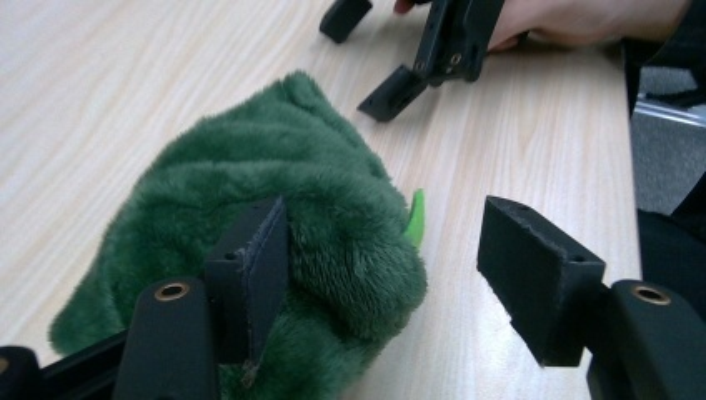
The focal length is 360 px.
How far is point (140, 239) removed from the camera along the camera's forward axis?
0.13 m

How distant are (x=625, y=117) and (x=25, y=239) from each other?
38.3cm

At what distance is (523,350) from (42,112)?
336 mm

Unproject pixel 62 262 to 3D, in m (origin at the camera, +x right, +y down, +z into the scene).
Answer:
(-0.157, 0.034, 0.193)

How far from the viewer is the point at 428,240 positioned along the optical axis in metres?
0.20

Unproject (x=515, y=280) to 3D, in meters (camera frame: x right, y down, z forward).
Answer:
(0.039, 0.019, 0.086)

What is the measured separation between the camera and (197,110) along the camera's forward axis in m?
0.25

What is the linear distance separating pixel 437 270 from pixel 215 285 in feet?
0.47

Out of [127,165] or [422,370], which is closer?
[422,370]

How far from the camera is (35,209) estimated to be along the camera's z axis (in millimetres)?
210

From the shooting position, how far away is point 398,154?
0.758 feet

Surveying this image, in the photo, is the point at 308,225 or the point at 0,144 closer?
the point at 308,225

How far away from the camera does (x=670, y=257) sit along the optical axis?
0.948ft

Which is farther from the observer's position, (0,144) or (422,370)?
(0,144)

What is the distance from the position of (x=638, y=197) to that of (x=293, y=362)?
1.12 metres

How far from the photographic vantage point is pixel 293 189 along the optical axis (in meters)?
0.13

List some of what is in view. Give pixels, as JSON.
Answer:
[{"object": "toy", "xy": [275, 190]}]

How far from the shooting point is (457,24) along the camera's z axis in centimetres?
20.0
